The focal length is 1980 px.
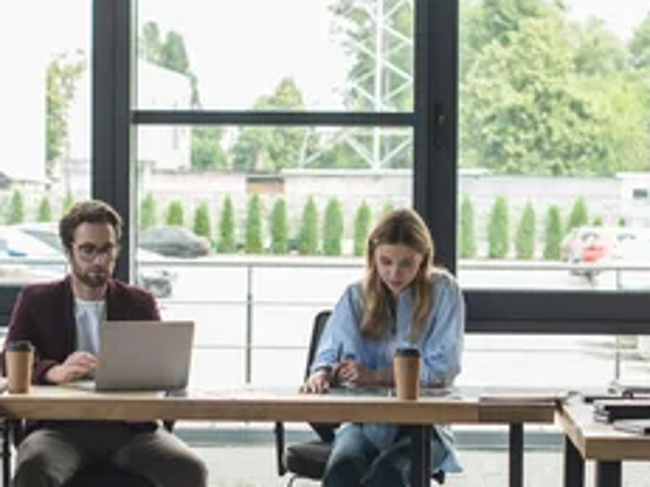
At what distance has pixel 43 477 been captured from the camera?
536 cm

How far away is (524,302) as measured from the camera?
661cm

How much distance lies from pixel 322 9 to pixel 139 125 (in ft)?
2.39

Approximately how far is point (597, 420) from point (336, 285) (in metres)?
2.08

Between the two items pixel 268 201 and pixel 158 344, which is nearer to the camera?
pixel 158 344

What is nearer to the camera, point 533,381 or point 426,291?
point 426,291

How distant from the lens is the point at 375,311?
5.58 meters

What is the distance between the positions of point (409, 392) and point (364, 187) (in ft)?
5.65

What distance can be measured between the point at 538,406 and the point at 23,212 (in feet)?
7.92

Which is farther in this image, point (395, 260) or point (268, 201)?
point (268, 201)

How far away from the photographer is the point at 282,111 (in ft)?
21.9

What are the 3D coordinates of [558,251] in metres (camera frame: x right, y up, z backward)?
(0.78, -0.03, -6.63)

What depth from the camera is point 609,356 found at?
21.8 feet

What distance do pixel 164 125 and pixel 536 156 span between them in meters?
1.25

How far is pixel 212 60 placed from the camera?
21.9ft

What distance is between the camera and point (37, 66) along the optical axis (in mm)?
6713

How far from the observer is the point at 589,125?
21.8ft

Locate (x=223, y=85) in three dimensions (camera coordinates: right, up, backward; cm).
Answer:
(-34, 53, -668)

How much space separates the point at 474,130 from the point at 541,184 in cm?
29

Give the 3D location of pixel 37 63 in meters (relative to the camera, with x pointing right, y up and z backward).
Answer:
(-0.97, 0.61, -6.71)

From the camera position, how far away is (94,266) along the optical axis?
5699 mm
